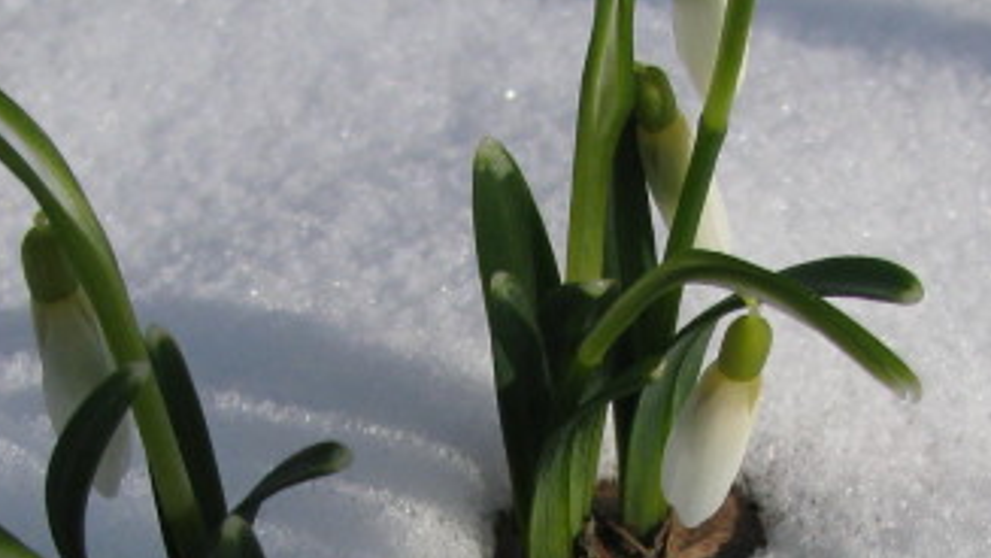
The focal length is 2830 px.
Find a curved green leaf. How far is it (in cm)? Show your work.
Pixel: (756, 292)
Opposite edges: (619, 292), (919, 380)
Size in the image = sqrt((919 - 619)^2 + (380 - 292)^2) = 313 px
Real size ≈ 3.7 cm
Distance = focal length * real size / size in the image = 2830 * 3.7 / 313 = 33.5 cm
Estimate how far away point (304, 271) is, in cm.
45.9
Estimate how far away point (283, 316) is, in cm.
45.1
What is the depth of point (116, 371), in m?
0.34
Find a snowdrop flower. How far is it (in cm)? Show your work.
Pixel: (71, 347)
Opposite edges: (31, 225), (116, 489)
Size in the image = sqrt((116 - 31)^2 + (489 - 225)^2) = 277 px
Real size ≈ 3.4 cm
Distance = focal length * real size / size in the image = 2830 * 3.4 / 277 = 34.7 cm
